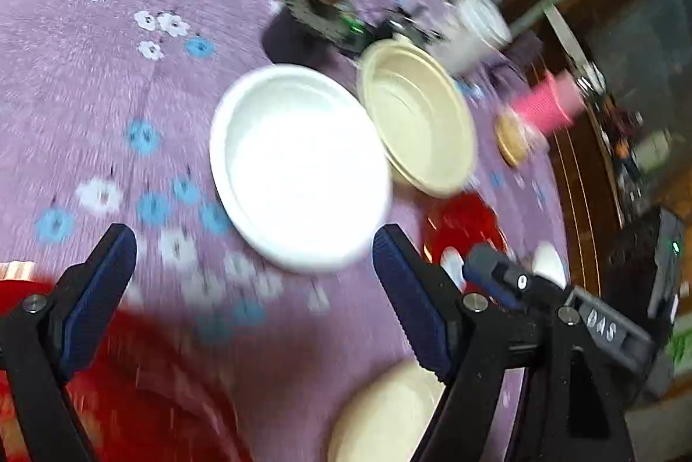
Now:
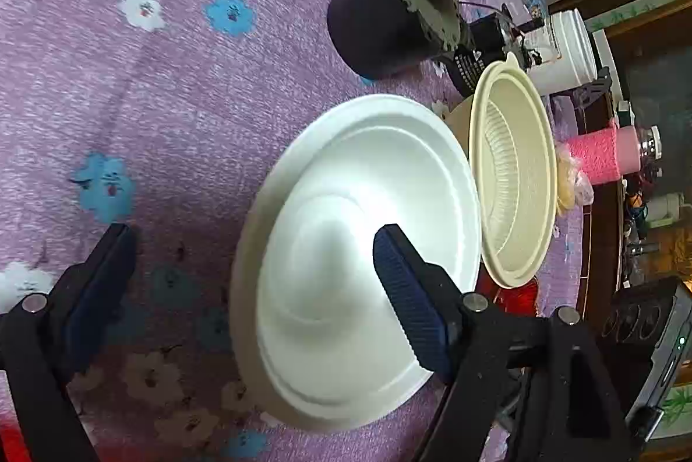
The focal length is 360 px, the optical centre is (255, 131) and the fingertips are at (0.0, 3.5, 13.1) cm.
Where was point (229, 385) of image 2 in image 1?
[228, 256]
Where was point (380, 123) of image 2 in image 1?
[283, 81]
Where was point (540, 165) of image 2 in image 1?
[452, 111]
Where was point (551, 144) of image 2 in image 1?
[460, 96]
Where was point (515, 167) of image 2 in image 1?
[431, 115]
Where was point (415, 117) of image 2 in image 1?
[305, 75]
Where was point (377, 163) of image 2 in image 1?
[290, 107]
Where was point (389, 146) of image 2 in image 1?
[292, 95]
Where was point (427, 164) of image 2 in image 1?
[324, 104]
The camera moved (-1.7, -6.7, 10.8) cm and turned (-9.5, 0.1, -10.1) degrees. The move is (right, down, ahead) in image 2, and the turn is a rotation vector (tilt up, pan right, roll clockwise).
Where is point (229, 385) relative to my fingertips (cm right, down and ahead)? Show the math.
In image 1: (228, 256)
Lens distortion: too large to triangulate
Depth: about 12.2 cm
Right of the camera: about -1.1 cm
Down from the camera: about 10.6 cm
Offset = (right, down, depth) - fingertips = (-1.1, 10.6, 12.2) - (0.0, 3.5, 13.1) = (-1.1, 7.1, -0.9) cm
Between the fingers? no
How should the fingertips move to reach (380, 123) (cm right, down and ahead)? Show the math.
In image 1: (283, 81)
Lens distortion: small
With the camera's turn undone = (283, 81) rotated by (9.5, -0.1, 10.1) degrees = (297, 24)
Parallax in y = 24 - 123 = -99 px
Pixels from centre = 24 - 131 = -107 px
Depth = (focal length * move down - pixels from centre * move ahead) / parallax = (360 * (-6.7) - (-107) * 10.8) / (-99) = (-2412 - (-1155.6)) / (-99) = -1256.4 / (-99) = 12.7 cm
Right of the camera: about 4.6 cm
Down from the camera: about -0.3 cm
Offset = (right, down, depth) - fingertips = (4.6, -0.3, 12.7) - (0.0, 3.5, 13.1) = (4.6, -3.8, -0.4) cm
Between the fingers? no
